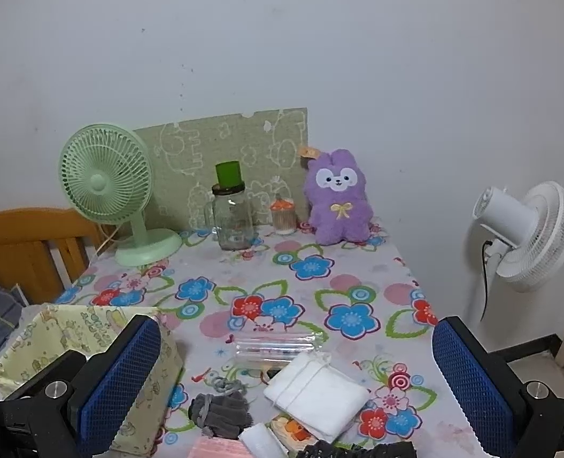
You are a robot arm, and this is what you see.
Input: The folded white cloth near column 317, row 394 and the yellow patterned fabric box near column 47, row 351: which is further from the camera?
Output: The yellow patterned fabric box
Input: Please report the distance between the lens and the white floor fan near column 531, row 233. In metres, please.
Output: About 0.610 metres
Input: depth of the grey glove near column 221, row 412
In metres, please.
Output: About 0.296 metres
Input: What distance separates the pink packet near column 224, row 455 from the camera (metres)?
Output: About 0.266 metres
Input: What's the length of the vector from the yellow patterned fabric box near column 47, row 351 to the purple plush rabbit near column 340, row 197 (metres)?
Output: About 0.611 metres
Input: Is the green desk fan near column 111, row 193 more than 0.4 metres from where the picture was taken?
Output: Yes
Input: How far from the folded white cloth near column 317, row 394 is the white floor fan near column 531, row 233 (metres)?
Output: About 0.652 metres
